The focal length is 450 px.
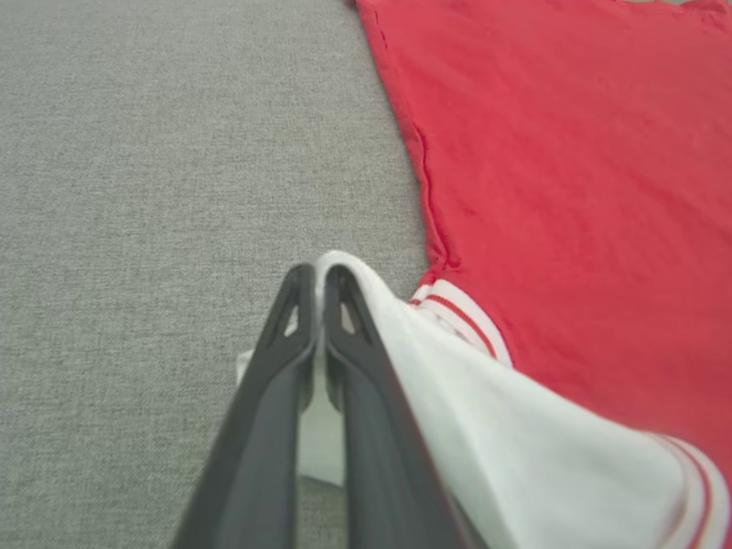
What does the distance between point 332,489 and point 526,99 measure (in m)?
0.21

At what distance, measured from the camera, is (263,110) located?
0.704 feet

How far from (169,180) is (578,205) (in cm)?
17.7

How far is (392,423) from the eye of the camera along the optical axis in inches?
2.69

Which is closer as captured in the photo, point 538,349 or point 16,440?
point 16,440

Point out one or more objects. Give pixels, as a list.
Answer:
- white sleeve (522, 446)

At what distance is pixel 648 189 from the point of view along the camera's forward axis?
0.22 m

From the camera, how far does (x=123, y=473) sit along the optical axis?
0.12 m

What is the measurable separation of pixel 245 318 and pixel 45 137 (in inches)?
5.44

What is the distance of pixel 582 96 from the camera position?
0.26 metres

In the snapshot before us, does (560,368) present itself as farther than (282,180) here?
No

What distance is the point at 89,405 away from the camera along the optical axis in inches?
5.18

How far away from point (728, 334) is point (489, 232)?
0.09m

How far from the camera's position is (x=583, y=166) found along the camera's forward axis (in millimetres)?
220

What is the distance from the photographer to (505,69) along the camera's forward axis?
258 mm

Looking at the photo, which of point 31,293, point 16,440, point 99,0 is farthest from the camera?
point 99,0

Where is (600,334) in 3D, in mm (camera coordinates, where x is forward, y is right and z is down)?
(167, 80, 20)

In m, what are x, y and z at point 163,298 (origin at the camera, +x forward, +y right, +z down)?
(0.153, -0.073, 0.009)
